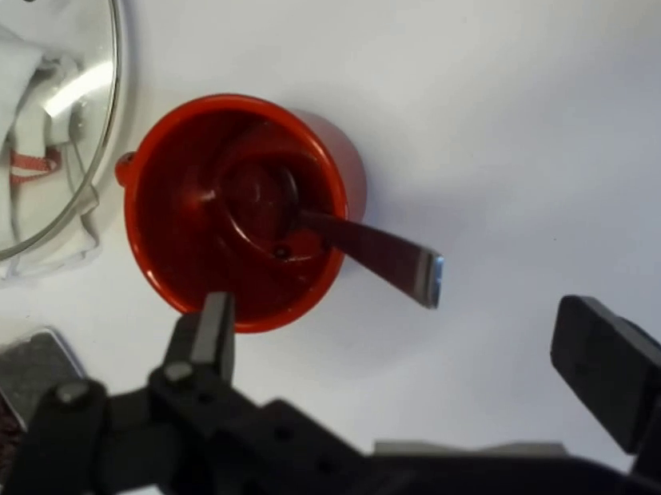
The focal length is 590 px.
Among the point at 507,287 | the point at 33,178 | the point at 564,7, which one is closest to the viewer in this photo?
the point at 564,7

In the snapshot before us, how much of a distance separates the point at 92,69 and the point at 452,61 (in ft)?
0.610

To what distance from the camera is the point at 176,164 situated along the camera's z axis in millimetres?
241

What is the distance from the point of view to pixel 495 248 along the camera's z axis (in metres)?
0.277

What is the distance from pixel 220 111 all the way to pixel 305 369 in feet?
0.514

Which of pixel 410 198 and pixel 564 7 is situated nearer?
pixel 564 7

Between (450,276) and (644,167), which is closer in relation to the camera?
(644,167)

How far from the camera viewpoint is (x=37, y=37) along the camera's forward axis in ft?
1.012

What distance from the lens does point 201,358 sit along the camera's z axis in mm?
122

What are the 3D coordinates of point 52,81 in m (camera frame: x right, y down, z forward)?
(-0.150, -0.090, 0.304)

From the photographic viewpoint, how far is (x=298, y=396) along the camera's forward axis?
0.320 metres

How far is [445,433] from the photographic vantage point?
0.996ft

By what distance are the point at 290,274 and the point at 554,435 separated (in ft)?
0.485

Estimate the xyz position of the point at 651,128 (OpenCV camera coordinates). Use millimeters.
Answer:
(130, -49, 251)

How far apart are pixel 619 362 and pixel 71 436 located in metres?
0.116

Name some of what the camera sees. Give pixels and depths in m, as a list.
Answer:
- cup [161, 239]: 0.243 m
- spoon [382, 256]: 0.174 m

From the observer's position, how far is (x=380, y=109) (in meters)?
0.275

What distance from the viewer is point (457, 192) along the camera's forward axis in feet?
0.902
